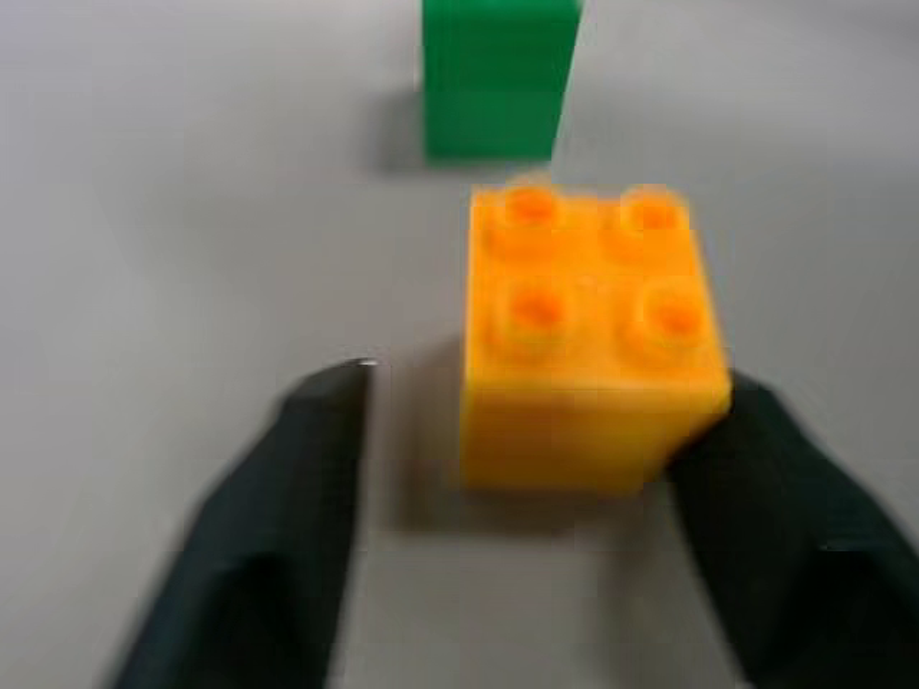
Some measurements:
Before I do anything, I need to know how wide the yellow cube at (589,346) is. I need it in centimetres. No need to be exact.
4 cm
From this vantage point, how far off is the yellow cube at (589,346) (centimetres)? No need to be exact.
7 cm
